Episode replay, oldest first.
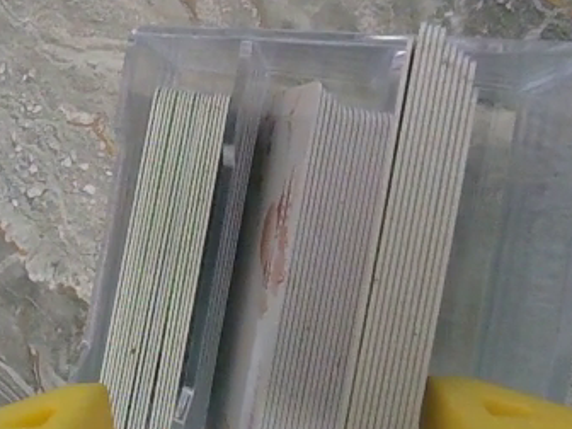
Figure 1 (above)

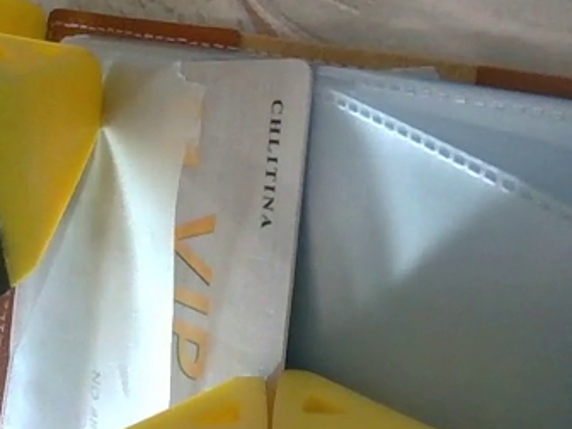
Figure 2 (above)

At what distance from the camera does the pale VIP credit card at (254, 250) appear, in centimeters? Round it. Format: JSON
{"answer_cm": 10}
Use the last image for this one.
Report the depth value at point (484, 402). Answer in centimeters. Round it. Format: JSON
{"answer_cm": 9}
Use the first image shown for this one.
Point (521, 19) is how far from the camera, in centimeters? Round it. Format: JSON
{"answer_cm": 16}
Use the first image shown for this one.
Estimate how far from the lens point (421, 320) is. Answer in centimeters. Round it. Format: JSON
{"answer_cm": 10}
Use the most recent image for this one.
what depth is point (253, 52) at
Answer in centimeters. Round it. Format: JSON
{"answer_cm": 11}
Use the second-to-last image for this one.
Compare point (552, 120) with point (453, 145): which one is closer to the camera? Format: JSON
{"answer": "point (453, 145)"}
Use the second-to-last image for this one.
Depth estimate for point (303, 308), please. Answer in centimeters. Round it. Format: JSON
{"answer_cm": 11}
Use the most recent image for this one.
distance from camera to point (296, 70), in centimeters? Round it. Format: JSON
{"answer_cm": 9}
